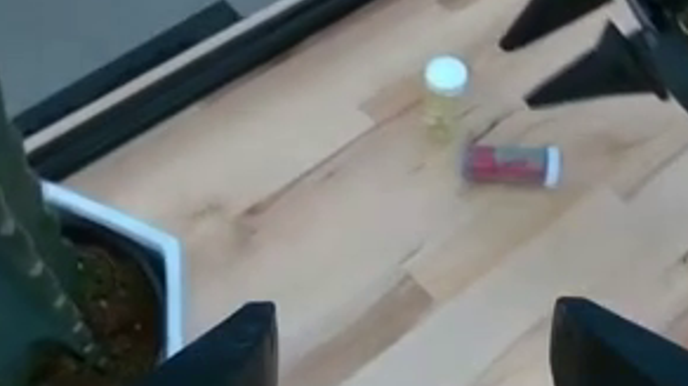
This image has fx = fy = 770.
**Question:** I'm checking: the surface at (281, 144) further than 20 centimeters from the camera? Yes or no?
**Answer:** Yes.

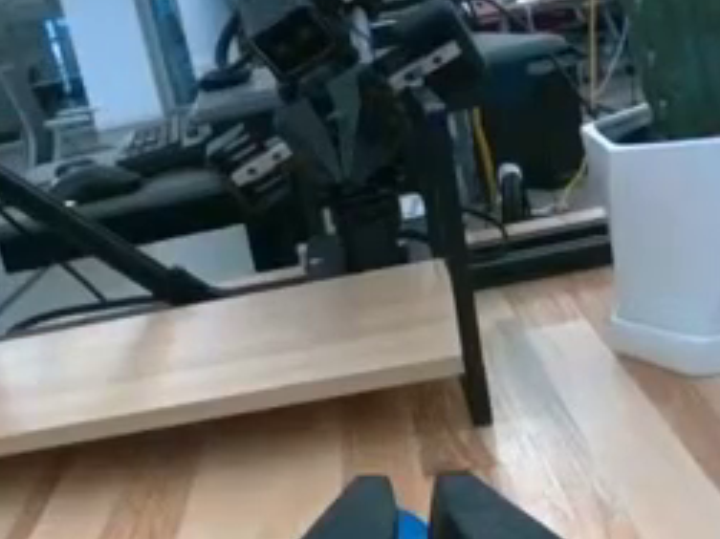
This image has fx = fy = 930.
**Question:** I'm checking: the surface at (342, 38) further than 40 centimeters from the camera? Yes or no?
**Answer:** Yes.

